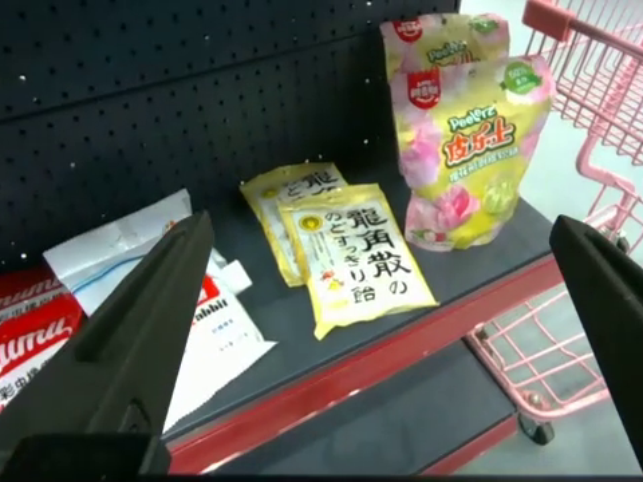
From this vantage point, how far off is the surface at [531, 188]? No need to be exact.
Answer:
134 centimetres
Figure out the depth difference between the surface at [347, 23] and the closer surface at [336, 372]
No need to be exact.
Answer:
9 centimetres
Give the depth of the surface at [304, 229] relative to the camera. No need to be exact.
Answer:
51 centimetres
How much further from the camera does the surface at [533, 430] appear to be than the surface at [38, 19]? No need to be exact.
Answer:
39 centimetres
